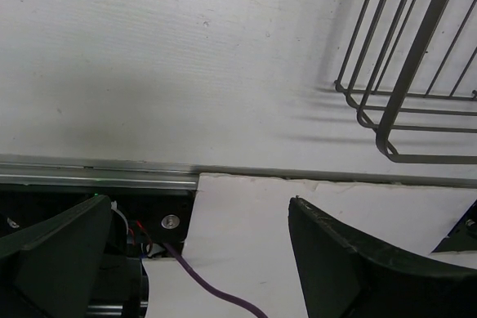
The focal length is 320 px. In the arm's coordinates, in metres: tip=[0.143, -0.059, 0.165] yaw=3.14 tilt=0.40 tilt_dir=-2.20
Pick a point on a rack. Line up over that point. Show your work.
Rack: at (421, 91)
Where the gripper would land: (161, 93)
Gap right in the image ~ 0.271 m
Gap up in the image ~ -0.018 m
Image right, in the arm's axes = (cos(yaw), sin(yaw)) = (cos(3.14), sin(3.14)) = (-1.000, 0.002)
Image up, in the arm's axes = (-sin(yaw), cos(yaw)) = (-0.002, -1.000)
Move = gap right * image right + gap up * image up = 0.271 * (-1.000, 0.002) + (-0.018) * (-0.002, -1.000) = (-0.271, 0.019) m
Goal = tip + move = (0.143, -0.059) + (-0.271, 0.019) = (-0.128, -0.040) m
Distance to move = sqrt((-0.271)**2 + 0.019**2) = 0.272 m
Lined up already (within 0.02 m)? 0.272 >= 0.02, so no
